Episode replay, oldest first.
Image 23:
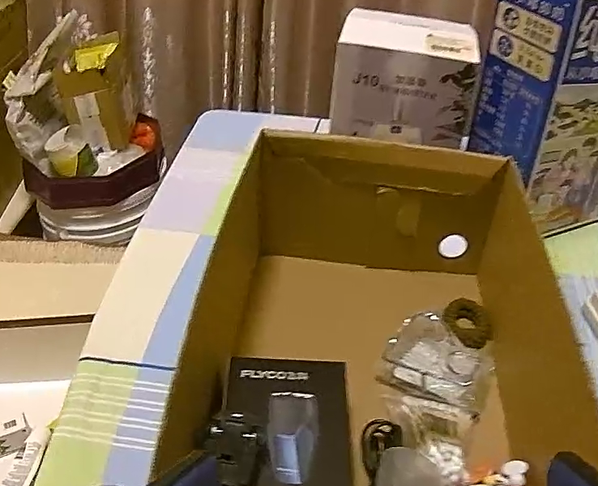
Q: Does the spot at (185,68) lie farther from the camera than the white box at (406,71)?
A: yes
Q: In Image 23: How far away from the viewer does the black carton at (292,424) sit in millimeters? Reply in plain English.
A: Roughly 358 millimetres.
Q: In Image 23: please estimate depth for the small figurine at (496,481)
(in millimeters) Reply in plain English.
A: It's roughly 340 millimetres from the lens.
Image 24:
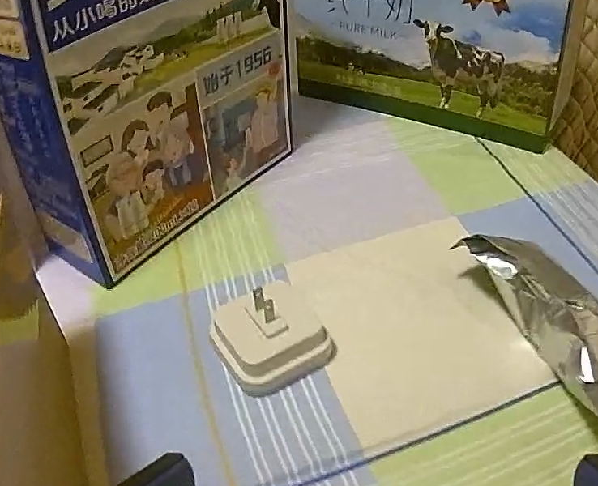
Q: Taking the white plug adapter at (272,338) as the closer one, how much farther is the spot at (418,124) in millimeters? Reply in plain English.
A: It's 239 millimetres deeper.
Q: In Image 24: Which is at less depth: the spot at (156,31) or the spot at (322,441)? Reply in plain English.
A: The spot at (322,441) is in front.
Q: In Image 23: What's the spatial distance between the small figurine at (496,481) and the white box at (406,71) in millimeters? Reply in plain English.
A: Best guess: 376 millimetres.
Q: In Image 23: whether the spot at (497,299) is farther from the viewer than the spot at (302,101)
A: no
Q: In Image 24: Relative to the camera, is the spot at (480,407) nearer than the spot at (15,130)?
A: yes
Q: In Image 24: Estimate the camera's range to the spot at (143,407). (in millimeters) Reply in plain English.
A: Estimated at 359 millimetres.
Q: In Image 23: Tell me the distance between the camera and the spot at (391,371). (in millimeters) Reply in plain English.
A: Somewhere near 445 millimetres.
